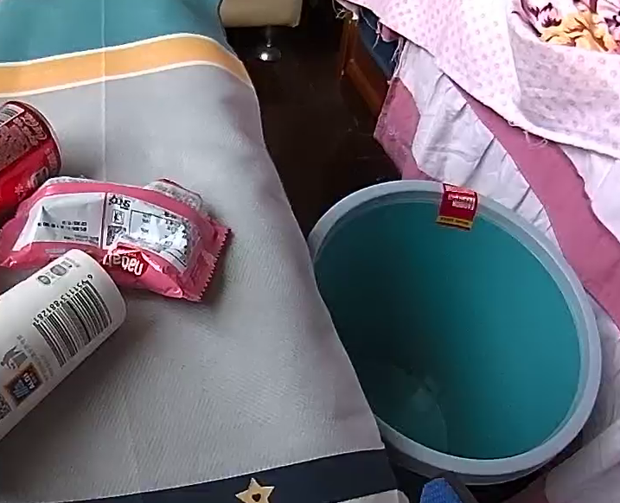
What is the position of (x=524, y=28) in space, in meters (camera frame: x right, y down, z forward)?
(0.202, -0.206, 0.428)

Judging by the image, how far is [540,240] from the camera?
1.355 ft

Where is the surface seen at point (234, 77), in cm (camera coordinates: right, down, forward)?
(-5.5, -14.1, 40.8)

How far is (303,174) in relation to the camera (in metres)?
1.138

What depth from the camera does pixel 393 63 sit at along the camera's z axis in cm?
73.3

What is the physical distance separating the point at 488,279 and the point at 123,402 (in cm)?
34.6

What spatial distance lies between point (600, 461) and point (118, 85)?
47.9 centimetres

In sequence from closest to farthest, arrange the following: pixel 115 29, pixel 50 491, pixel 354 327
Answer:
1. pixel 50 491
2. pixel 115 29
3. pixel 354 327

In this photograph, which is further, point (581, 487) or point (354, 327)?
point (354, 327)

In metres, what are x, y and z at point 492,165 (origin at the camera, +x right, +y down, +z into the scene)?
(0.205, -0.099, 0.566)

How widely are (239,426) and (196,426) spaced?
0.74 inches

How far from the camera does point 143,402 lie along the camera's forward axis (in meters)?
0.222

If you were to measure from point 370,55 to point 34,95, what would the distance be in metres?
0.659

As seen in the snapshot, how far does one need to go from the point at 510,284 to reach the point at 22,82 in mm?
440

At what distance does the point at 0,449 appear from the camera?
0.193 metres

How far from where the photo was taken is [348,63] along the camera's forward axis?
40.00 inches

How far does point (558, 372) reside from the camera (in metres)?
0.385

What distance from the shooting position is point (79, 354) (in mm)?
206

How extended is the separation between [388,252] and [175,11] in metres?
0.296

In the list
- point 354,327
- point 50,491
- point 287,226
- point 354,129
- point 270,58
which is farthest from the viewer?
point 270,58

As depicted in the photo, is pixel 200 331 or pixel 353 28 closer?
pixel 200 331

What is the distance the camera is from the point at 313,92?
1326 mm

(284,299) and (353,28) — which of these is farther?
(353,28)
